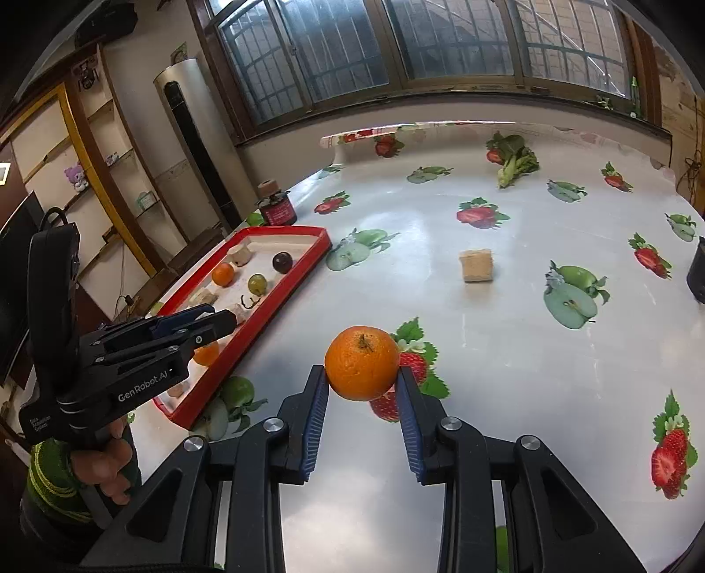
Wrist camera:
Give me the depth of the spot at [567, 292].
0.210 m

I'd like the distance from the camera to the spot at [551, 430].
0.140 m

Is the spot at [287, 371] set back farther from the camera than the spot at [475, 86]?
No

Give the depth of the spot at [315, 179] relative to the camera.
0.596 m

